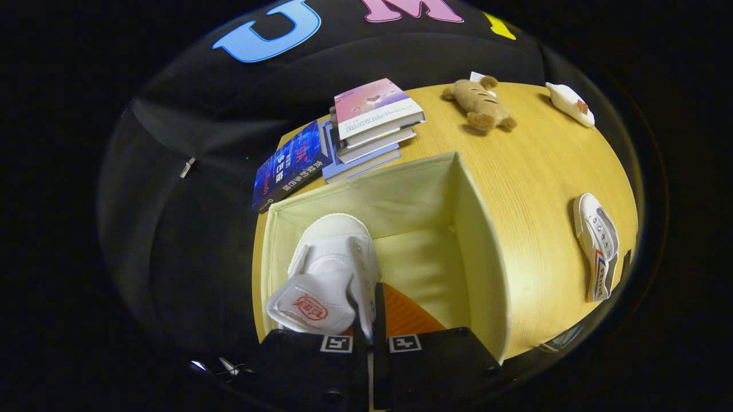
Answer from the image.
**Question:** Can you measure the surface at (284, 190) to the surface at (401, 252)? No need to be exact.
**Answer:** The real-world distance between the surface at (284, 190) and the surface at (401, 252) is approximately 310 mm.

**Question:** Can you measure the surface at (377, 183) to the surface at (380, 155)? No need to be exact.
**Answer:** The real-world distance between the surface at (377, 183) and the surface at (380, 155) is approximately 202 mm.

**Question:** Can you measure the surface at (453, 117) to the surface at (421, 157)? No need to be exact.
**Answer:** The real-world distance between the surface at (453, 117) and the surface at (421, 157) is approximately 165 mm.

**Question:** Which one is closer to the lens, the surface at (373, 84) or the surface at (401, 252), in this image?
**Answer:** The surface at (373, 84) and the surface at (401, 252) differ in depth, and the closer of them is the surface at (401, 252).

